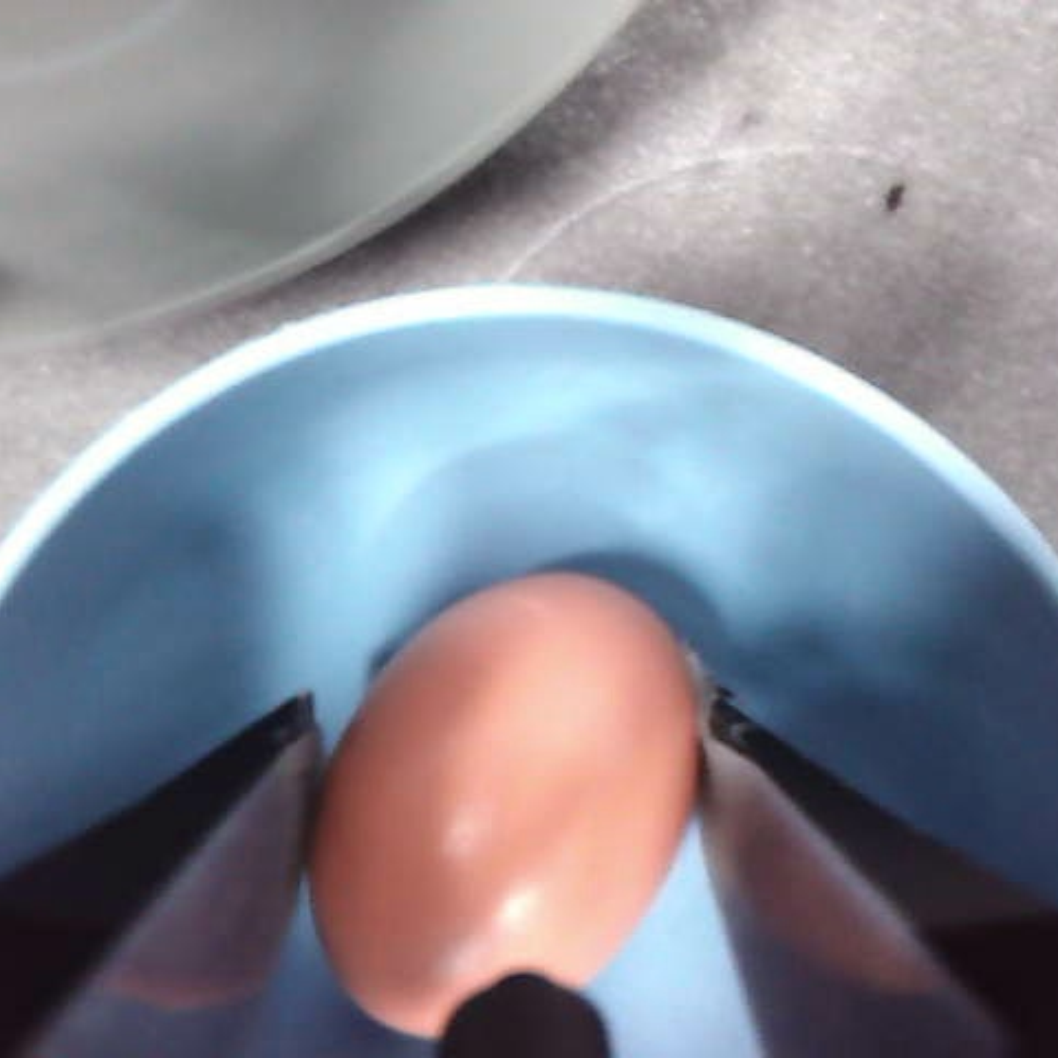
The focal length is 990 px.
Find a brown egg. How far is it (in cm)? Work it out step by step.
Position in the image: (508, 794)
Opposite edges: (348, 728), (657, 883)
Apparent size = sqrt((657 - 348)^2 + (883 - 728)^2) = 346 px
Real size ≈ 4.0 cm
Distance from the camera = focal length * real size / apparent size = 990 * 4.0 / 346 = 11.4 cm
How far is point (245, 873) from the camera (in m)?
0.102
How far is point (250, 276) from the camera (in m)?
0.120
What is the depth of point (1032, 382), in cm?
14.3
